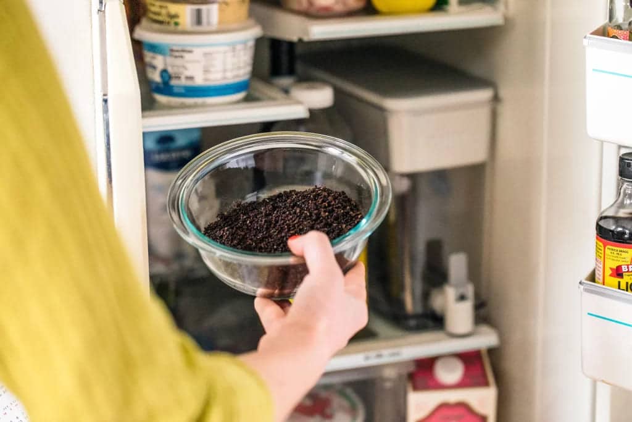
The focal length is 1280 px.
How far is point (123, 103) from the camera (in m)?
1.176
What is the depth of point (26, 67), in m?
0.782
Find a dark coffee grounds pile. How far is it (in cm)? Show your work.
Location: (284, 219)
Edge pixels: (204, 233), (358, 206)
Apparent size = √((358 − 204)² + (233 − 206)²) = 156 px
True size ≈ 13.1 cm
Distance from the camera = focal length × true size ÷ apparent size = 1280 × 13.1 ÷ 156 = 107.5 cm
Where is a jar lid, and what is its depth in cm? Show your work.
Location: (197, 36)
Edge pixels: (133, 34), (261, 32)
Apparent size = √((261 − 133)² + (34 − 32)²) = 128 px
True size ≈ 13.7 cm
Distance from the camera = focal length × true size ÷ apparent size = 1280 × 13.7 ÷ 128 = 137.0 cm
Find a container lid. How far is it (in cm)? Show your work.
Location: (395, 78)
Edge pixels: (300, 62), (492, 95)
Apparent size = √((492 − 300)² + (95 − 62)²) = 195 px
True size ≈ 23.7 cm
Distance from the camera = focal length × true size ÷ apparent size = 1280 × 23.7 ÷ 195 = 155.6 cm
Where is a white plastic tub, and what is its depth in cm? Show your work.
Location: (408, 107)
Edge pixels: (300, 59), (490, 141)
Apparent size = √((490 − 300)² + (141 − 59)²) = 207 px
True size ≈ 24.2 cm
Distance from the camera = focal length × true size ÷ apparent size = 1280 × 24.2 ÷ 207 = 149.6 cm
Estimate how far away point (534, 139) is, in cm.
142.1
